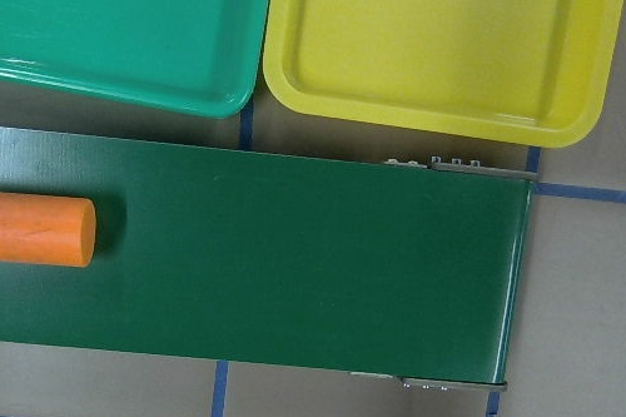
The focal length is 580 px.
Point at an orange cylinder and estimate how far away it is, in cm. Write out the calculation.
Location: (1, 227)
Edges: (21, 262), (26, 195)
Size in the image = sqrt((26 - 21)^2 + (262 - 195)^2) = 67 px
Physical size ≈ 4.5 cm
Depth = focal length * physical size / size in the image = 580 * 4.5 / 67 = 39.0 cm
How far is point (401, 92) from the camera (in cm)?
46.5
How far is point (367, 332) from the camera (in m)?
0.422
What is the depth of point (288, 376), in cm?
49.8
